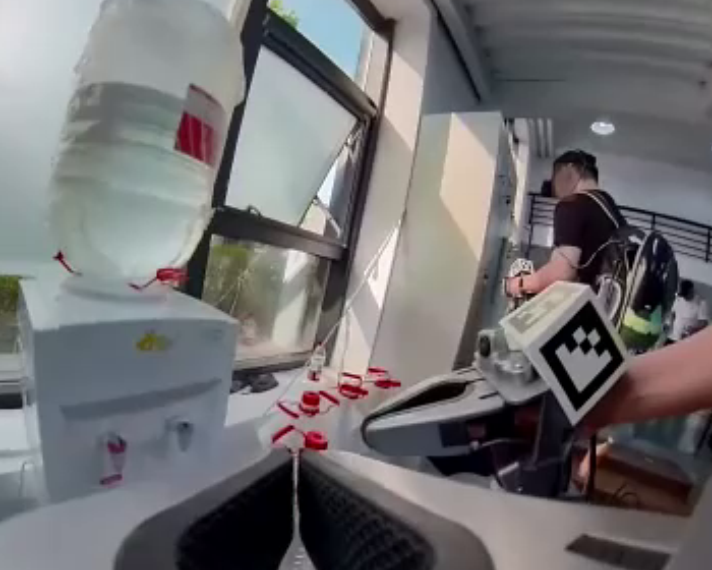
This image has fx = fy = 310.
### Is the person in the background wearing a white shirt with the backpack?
No, the person with the backpack is wearing a dark shirt.

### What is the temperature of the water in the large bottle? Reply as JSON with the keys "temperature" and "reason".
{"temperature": null, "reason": "The photo can't show how warm or cold the water is."}

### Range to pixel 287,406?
3.2 ft

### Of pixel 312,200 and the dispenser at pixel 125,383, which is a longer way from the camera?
pixel 312,200

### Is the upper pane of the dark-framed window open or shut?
Tilted open

